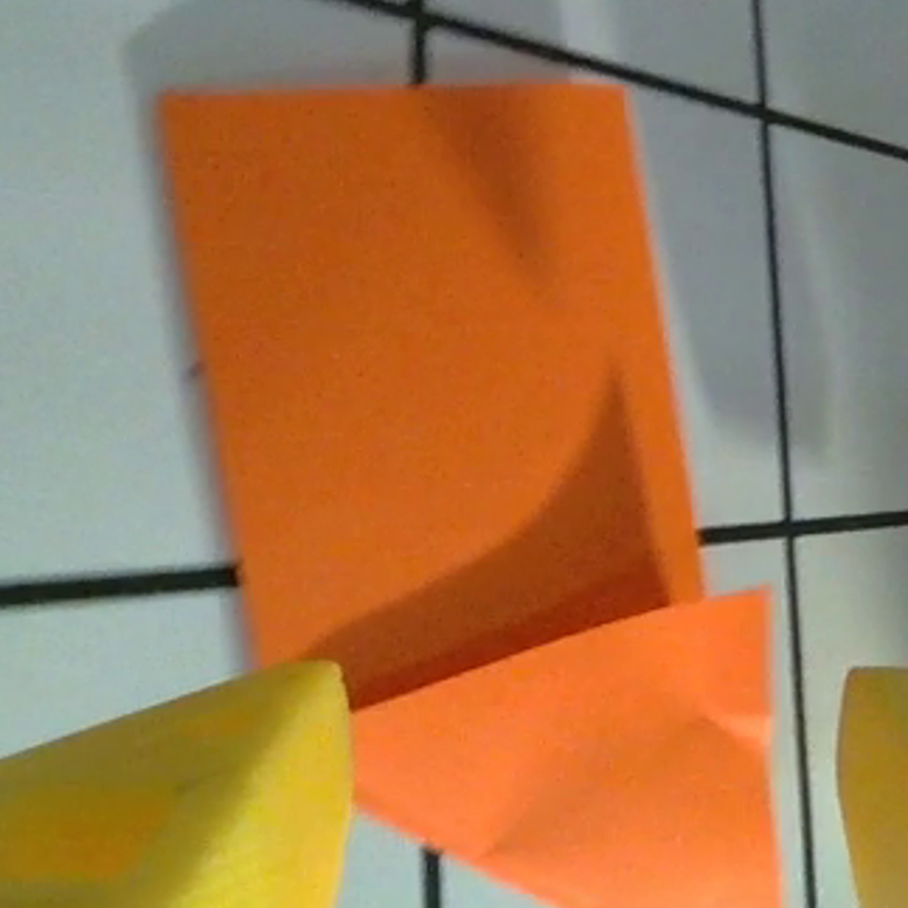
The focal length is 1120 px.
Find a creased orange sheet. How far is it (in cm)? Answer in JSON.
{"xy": [420, 265], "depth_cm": 20.0}
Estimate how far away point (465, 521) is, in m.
0.199
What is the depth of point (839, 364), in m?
0.279
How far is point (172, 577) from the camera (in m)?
0.165
